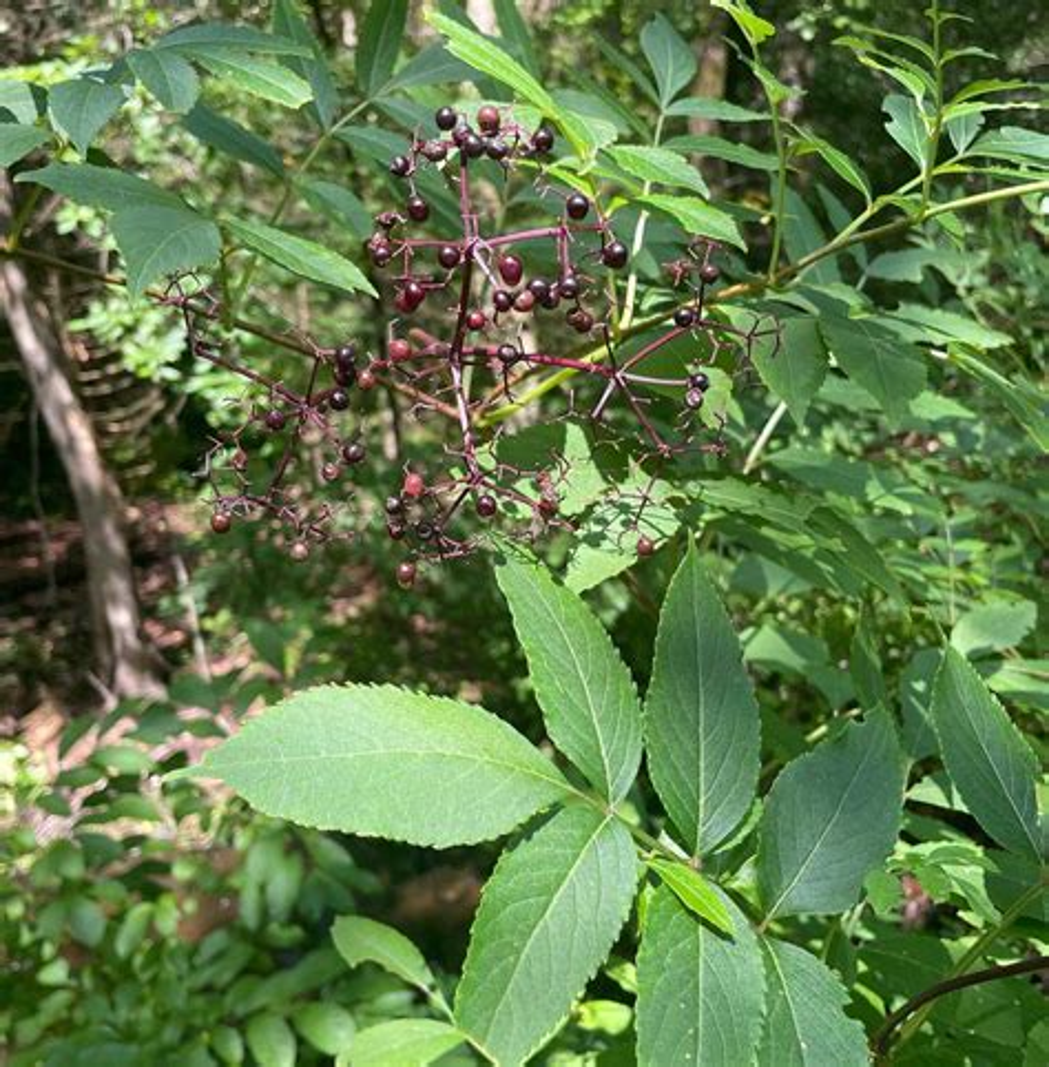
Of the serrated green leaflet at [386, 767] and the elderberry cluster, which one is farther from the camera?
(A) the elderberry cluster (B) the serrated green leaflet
(A) the elderberry cluster
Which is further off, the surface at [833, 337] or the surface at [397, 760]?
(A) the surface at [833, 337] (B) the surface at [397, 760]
(A) the surface at [833, 337]
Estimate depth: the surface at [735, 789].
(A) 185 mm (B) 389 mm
(B) 389 mm
